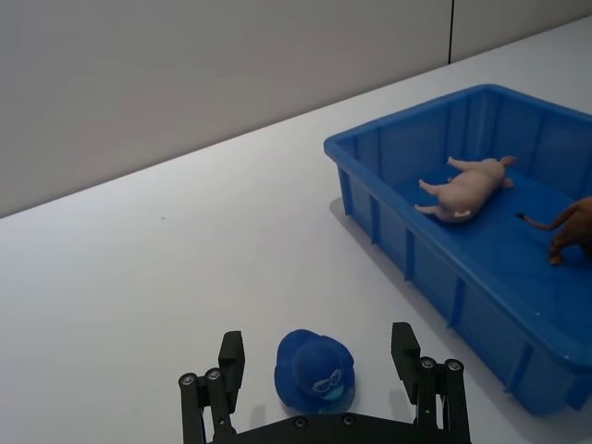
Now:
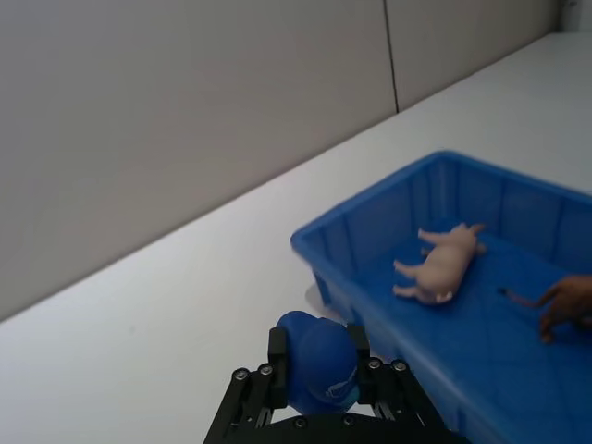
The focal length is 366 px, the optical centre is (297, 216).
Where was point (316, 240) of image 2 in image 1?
[348, 144]
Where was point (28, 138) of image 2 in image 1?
[92, 26]
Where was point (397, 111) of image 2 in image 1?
[448, 62]
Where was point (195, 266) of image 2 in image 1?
[229, 173]
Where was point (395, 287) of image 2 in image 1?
[416, 205]
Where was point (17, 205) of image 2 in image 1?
[76, 91]
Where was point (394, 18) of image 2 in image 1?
out of view
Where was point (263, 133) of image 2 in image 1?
[310, 61]
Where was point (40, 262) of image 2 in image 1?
[90, 150]
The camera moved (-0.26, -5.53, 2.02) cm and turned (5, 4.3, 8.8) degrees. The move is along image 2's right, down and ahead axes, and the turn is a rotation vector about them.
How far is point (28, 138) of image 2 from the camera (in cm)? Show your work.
Same point in image 1: (92, 26)
Lens distortion: small
Without the rotation = (92, 26) rotated by (-5, -4.3, -8.8) degrees = (38, 92)
Parallax in y = 92 − 138 = -46 px
Pixels from centre = 92 − 216 = -124 px
Depth = (focal length × move down − pixels from centre × move ahead) ÷ parallax = (366 × (-5.53) − (-124) × 2.02) ÷ (-46) = (-2023.98 − (-250.48)) ÷ (-46) = -1773.5 ÷ (-46) = 38.6 cm
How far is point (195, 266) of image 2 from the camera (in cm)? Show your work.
Same point in image 1: (229, 173)
Lens distortion: small
Without the rotation = (229, 173) rotated by (-5, -4.3, -8.8) degrees = (197, 218)
Parallax in y = 218 − 266 = -48 px
Pixels from centre = 218 − 216 = 2 px
Depth = (focal length × move down − pixels from centre × move ahead) ÷ parallax = (366 × (-5.53) − 2 × 2.02) ÷ (-48) = (-2023.98 − 4.04) ÷ (-48) = -2028.02 ÷ (-48) = 42.3 cm
